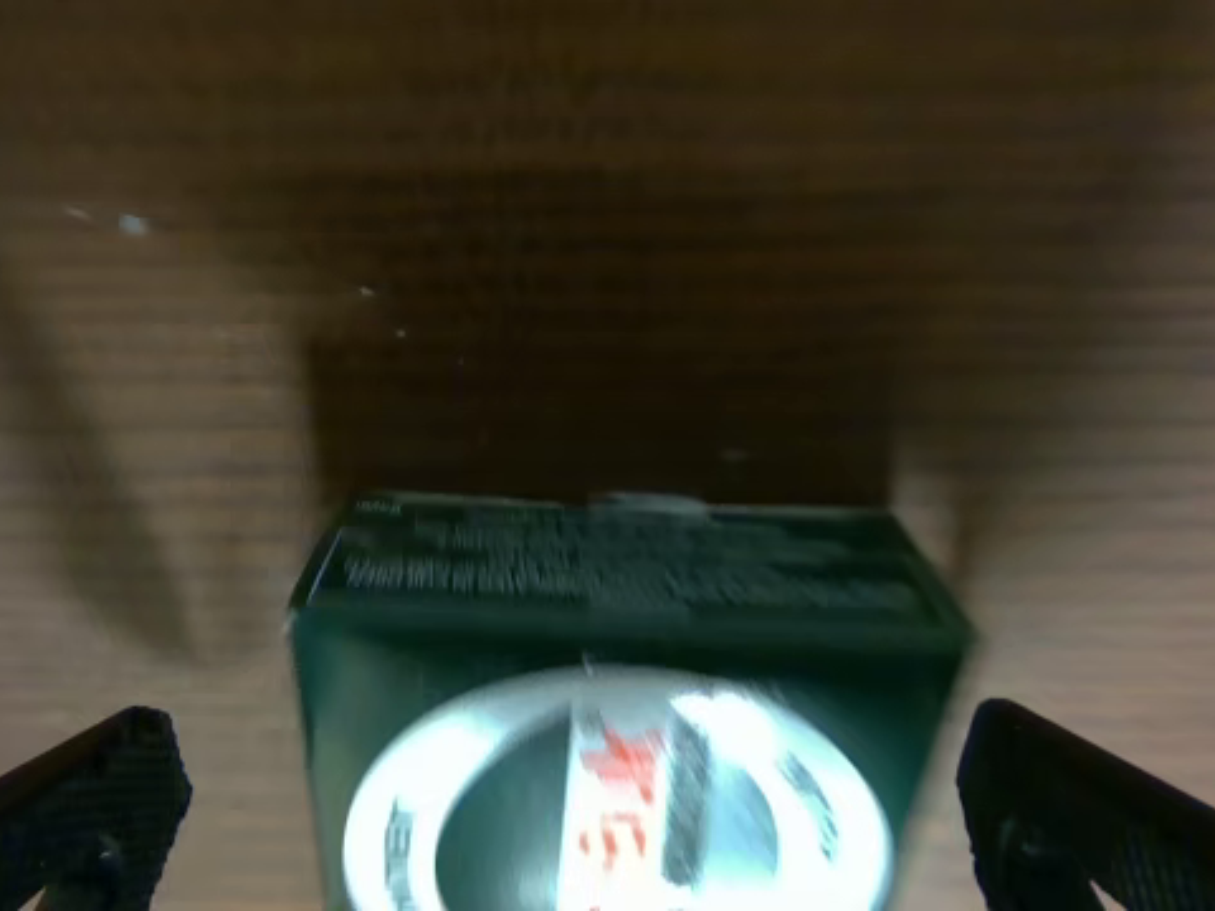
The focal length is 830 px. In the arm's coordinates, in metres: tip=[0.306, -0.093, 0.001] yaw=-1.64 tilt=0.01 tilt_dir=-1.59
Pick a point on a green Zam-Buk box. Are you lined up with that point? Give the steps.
Green Zam-Buk box: at (626, 681)
Where the gripper would land: (542, 747)
Gap right in the image ≈ 0.007 m
Gap up in the image ≈ 0.023 m
Image right, in the arm's axes = (cos(yaw), sin(yaw)) = (cos(-1.64), sin(-1.64)) = (-0.069, -0.998)
Image up, in the arm's axes = (-sin(yaw), cos(yaw)) = (0.998, -0.069)
Move = gap right * image right + gap up * image up = 0.007 * (-0.069, -0.998) + 0.023 * (0.998, -0.069) = (0.022, -0.009) m
New position = tip + move = (0.306, -0.093) + (0.022, -0.009) = (0.328, -0.102) m
Distance to move = sqrt(0.022^2 + (-0.009)^2) = 0.024 m
Lined up (within 0.02 m)? 0.024 >= 0.02, so no
